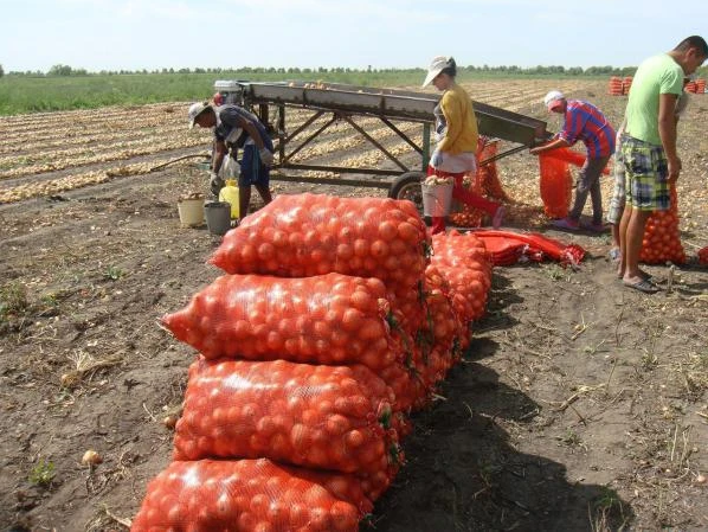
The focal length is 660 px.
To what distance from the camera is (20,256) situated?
274 inches

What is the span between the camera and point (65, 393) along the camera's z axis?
162 inches

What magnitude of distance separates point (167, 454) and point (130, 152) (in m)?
12.6

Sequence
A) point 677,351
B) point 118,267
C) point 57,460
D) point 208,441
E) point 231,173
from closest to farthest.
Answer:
1. point 208,441
2. point 57,460
3. point 677,351
4. point 118,267
5. point 231,173

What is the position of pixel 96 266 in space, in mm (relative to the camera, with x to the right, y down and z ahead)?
(-2550, 0, 6520)

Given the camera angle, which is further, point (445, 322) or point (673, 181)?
point (673, 181)

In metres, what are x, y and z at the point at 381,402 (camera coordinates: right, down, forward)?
(0.12, 0.57, 2.73)

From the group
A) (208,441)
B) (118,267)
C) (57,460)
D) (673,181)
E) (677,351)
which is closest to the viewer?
(208,441)

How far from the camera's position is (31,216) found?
8.81 m

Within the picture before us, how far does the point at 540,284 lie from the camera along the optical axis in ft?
19.2

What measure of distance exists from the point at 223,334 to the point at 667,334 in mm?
3384

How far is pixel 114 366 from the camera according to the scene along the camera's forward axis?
14.6ft

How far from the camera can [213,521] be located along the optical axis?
2.54m

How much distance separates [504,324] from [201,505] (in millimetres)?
3104

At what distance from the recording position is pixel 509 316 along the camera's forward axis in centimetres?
520

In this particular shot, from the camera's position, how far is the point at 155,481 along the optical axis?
9.12 ft

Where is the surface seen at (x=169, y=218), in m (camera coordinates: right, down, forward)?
(-2.41, -0.62, 8.63)

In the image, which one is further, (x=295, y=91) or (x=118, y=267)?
(x=295, y=91)

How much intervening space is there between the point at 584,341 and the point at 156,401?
2991 mm

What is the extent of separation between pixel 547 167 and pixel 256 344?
232 inches

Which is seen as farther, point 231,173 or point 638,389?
point 231,173

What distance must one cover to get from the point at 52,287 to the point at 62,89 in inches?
1688

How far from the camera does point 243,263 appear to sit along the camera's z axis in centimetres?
323
